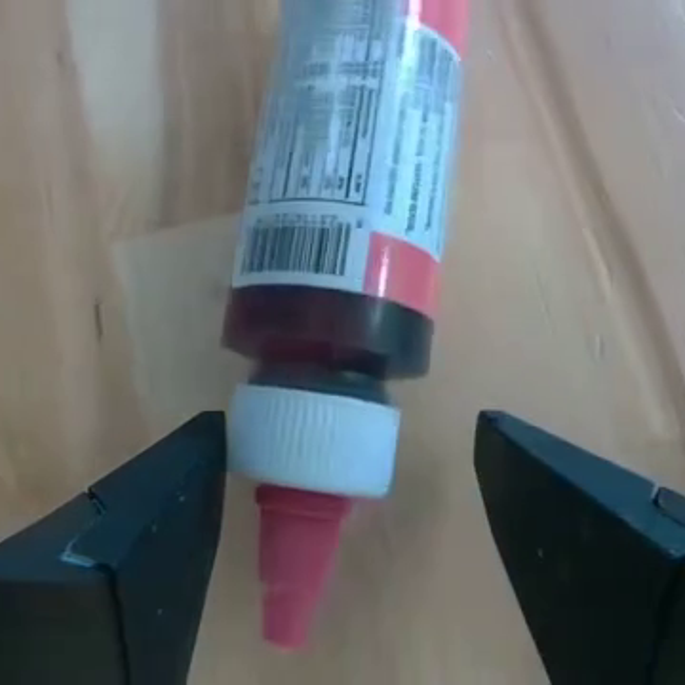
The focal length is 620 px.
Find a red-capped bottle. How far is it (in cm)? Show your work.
Position in the image: (339, 248)
Edge pixels: (229, 305), (431, 331)
Span in the image = √((431 - 229)² + (331 - 305)²) = 204 px
True span ≈ 3.1 cm
Distance from the camera = focal length × true span / span in the image = 620 × 3.1 / 204 = 9.4 cm
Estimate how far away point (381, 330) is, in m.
0.09
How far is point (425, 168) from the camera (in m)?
0.10
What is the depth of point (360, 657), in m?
0.11
